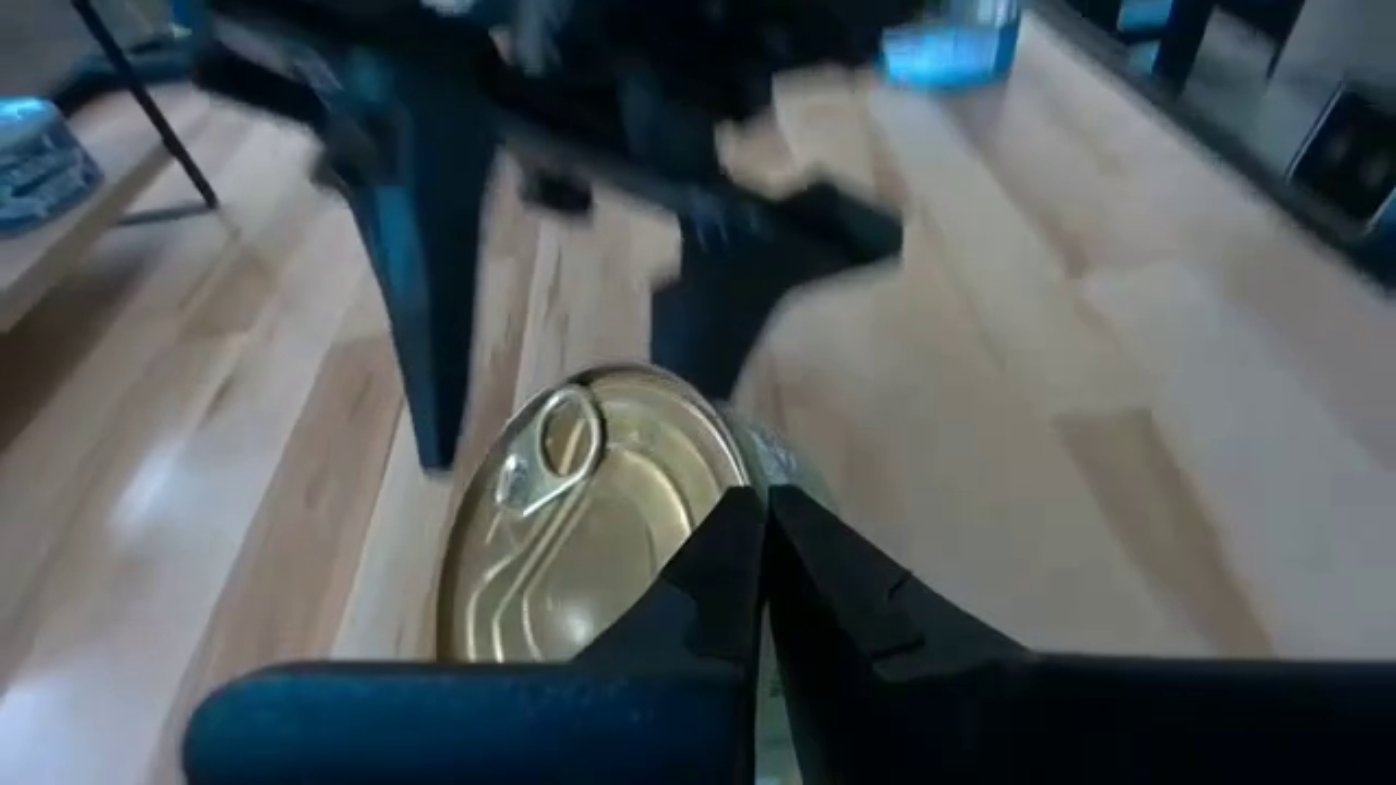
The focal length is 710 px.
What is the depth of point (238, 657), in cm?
20.4
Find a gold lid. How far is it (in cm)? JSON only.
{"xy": [614, 465], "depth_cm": 14.0}
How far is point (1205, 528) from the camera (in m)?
0.196
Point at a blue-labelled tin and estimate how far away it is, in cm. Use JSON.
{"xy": [51, 175], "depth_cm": 32.2}
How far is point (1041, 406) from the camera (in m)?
0.233
